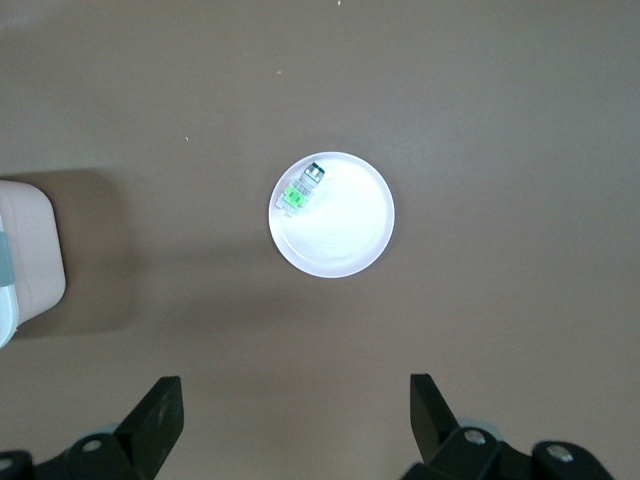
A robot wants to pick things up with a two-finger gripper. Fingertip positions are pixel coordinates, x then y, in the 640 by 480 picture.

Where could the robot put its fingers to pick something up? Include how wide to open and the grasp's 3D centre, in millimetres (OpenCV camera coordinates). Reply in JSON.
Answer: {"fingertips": [[306, 212], [309, 150]], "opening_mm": 90, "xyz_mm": [-21, -88, 570]}

